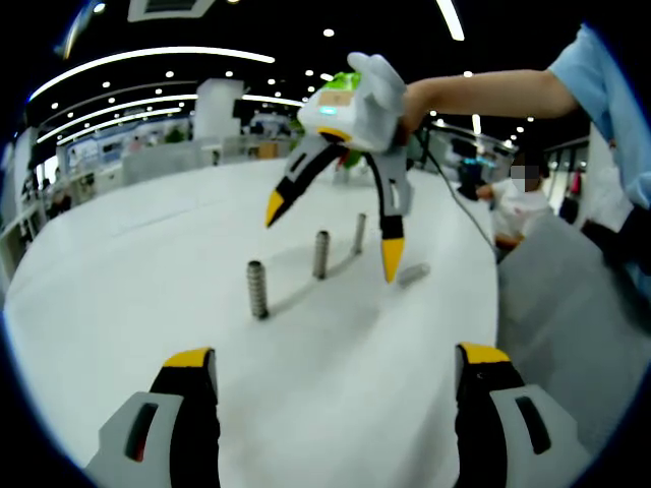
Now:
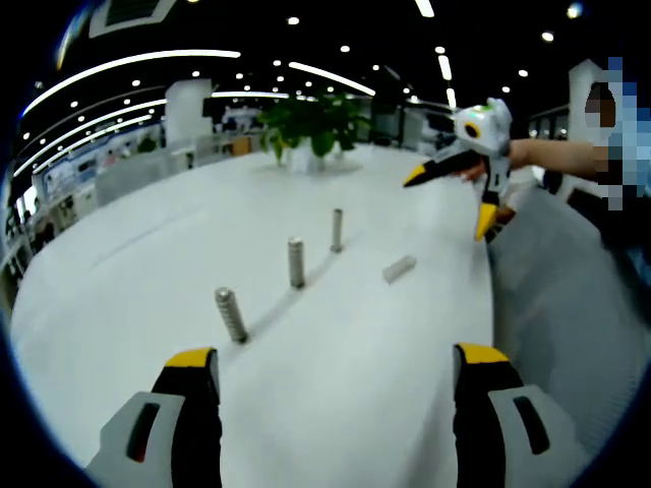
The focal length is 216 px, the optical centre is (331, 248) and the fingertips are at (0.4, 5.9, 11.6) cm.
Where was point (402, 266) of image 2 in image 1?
[417, 272]
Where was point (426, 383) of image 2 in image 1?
[430, 379]
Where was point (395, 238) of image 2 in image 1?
[412, 247]
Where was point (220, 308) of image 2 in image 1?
[249, 279]
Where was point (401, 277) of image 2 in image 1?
[415, 282]
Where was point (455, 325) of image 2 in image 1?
[461, 329]
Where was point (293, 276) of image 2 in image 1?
[316, 266]
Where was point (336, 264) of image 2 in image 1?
[355, 264]
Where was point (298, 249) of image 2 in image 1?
[325, 241]
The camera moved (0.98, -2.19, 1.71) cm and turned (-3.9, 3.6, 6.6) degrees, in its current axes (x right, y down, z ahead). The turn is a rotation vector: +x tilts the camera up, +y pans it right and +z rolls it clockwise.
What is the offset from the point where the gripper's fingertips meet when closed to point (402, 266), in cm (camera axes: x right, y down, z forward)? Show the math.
Match in image 1: (417, 272)
Lens distortion: small
Without the rotation = (417, 272) rotated by (3.9, -3.6, -6.6) degrees = (403, 248)
Disparity in y = 248 - 266 = -18 px
Pixels from centre = 248 - 248 = 0 px
Depth = (focal length * move down - pixels from centre * move ahead) / disparity = (216 * (-2.19) - 0 * 1.71) / (-18) = (-473.04 - 0) / (-18) = -473.04 / (-18) = 26.3 cm
Right of the camera ~ 9.0 cm
Down from the camera ~ 2.3 cm
From the fingertips = (right, down, depth) - fingertips = (9.0, 2.3, 26.3) - (0.4, 5.9, 11.6) = (8.6, -3.6, 14.7) cm
Is that point where the fingertips would close? no
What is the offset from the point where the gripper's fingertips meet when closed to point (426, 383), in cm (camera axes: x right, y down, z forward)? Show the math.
Match in image 1: (430, 379)
Lens distortion: too large to triangulate
Estimated depth ~ 13.5 cm
Right of the camera ~ 7.5 cm
Down from the camera ~ 10.7 cm
From the fingertips = (right, down, depth) - fingertips = (7.5, 10.7, 13.5) - (0.4, 5.9, 11.6) = (7.1, 4.8, 1.9) cm
Is that point where the fingertips would close? no
